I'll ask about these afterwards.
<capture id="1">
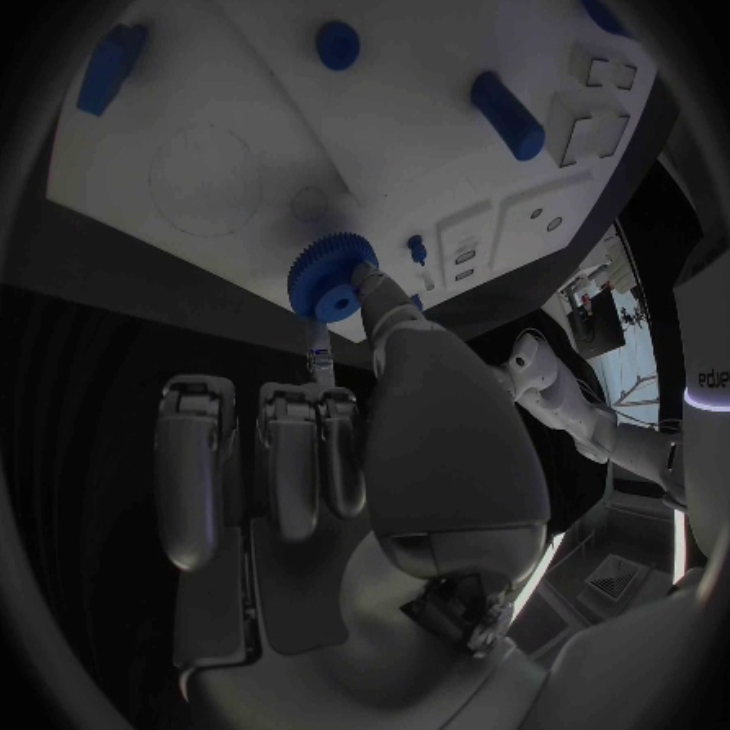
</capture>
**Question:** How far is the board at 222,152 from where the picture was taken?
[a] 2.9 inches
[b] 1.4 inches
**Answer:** [a]

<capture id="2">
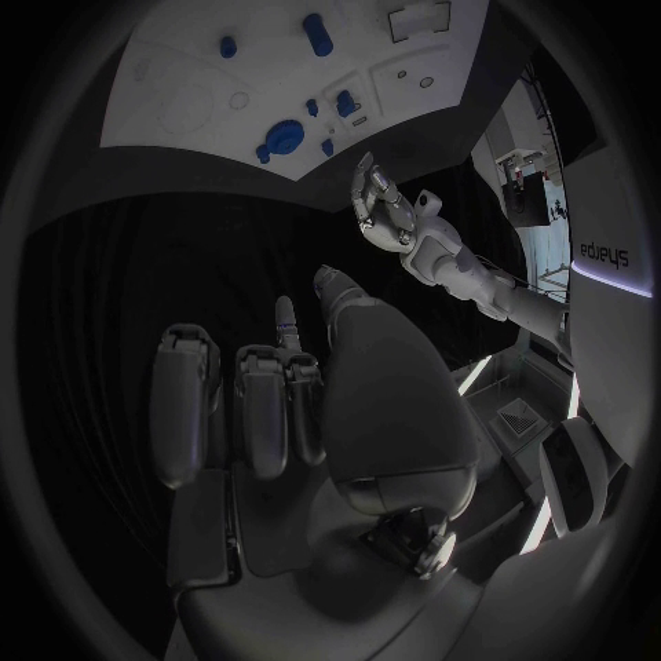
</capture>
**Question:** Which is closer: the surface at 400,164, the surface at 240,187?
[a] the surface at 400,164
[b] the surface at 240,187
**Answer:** [b]

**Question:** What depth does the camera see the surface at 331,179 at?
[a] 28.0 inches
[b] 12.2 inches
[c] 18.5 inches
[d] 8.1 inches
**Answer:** [c]

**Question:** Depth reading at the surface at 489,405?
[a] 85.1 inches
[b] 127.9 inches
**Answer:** [a]

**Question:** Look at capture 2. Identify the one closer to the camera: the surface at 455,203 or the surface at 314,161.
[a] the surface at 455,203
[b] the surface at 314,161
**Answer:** [b]

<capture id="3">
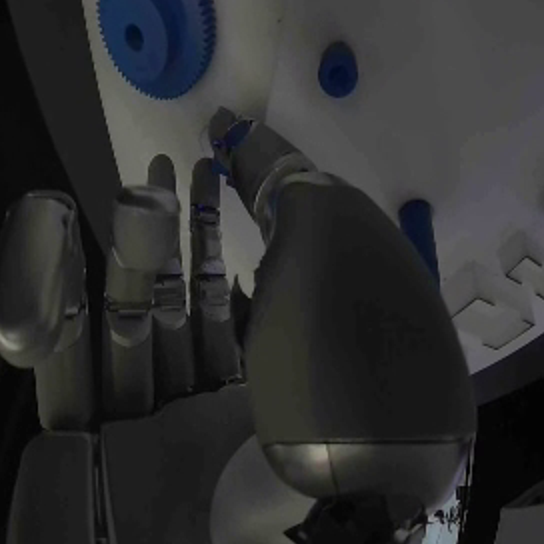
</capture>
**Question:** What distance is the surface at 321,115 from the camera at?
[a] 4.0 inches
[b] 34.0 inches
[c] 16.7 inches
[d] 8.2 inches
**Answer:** [a]

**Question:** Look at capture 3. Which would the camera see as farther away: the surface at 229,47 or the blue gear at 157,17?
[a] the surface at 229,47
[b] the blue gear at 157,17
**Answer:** [a]

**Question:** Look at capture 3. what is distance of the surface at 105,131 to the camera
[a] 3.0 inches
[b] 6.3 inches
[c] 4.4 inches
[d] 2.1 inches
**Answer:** [b]

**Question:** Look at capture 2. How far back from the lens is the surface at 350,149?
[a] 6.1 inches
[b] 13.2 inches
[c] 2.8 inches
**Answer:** [b]

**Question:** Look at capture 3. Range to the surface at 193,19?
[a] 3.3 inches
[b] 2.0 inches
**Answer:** [a]

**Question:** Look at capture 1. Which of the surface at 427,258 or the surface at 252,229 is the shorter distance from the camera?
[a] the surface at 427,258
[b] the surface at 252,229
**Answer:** [b]

